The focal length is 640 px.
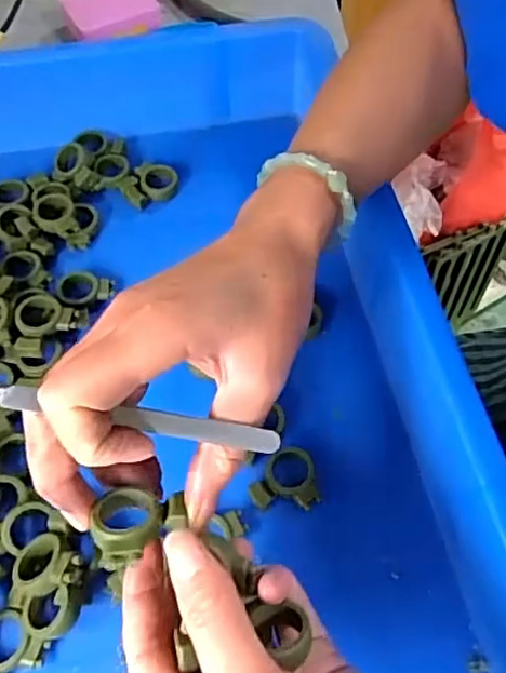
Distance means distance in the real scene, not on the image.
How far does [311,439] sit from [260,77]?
0.893ft

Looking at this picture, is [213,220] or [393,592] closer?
[393,592]

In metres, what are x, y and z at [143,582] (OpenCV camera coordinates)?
(-0.044, 0.100, 0.278)

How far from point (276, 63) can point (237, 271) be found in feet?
0.858

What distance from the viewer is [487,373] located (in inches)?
19.23

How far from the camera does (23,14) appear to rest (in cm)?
57.8

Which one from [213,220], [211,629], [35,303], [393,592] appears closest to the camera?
[211,629]

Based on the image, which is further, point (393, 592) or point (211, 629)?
point (393, 592)

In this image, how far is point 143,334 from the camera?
0.789ft

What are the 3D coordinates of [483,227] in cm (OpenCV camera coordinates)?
(35.8, -17.2, 95.1)

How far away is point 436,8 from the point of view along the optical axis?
0.342 metres

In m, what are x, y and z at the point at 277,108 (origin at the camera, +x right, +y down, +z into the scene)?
(0.020, -0.181, 0.492)

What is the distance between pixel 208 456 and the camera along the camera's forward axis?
0.260 meters

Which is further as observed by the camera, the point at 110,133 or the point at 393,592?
the point at 110,133

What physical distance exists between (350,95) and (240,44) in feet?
0.502

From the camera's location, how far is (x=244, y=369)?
0.261 m

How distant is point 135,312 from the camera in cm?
24.5

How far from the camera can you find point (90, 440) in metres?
0.238

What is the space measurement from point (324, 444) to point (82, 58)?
305 millimetres

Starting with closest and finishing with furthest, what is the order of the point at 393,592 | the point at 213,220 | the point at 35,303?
the point at 393,592
the point at 35,303
the point at 213,220

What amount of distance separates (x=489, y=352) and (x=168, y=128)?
0.310 meters

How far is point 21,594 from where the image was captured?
0.320 meters
